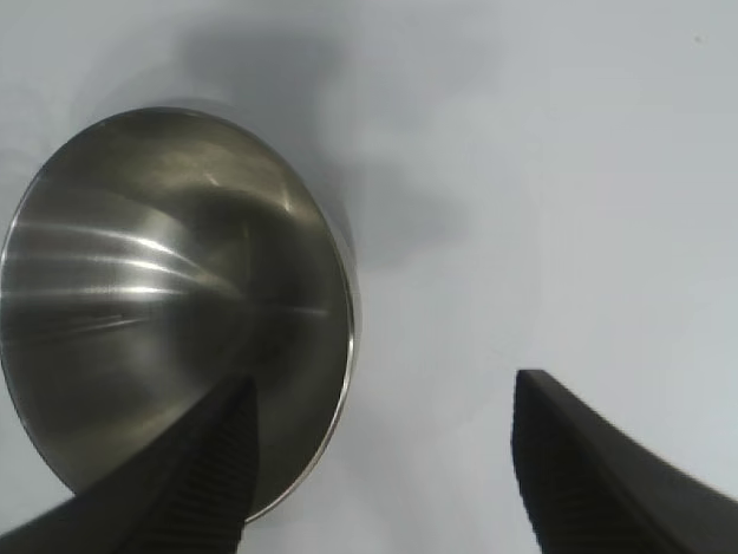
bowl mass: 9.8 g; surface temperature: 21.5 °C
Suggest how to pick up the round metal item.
Pinch its rim gently.

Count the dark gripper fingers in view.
There are two dark gripper fingers.

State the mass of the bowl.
The mass of the bowl is 9.8 g.

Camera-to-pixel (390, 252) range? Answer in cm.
about 24.4 cm

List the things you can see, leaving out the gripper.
A shiny metal bowl on a white surface.

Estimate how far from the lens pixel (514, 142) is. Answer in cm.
about 23.1 cm

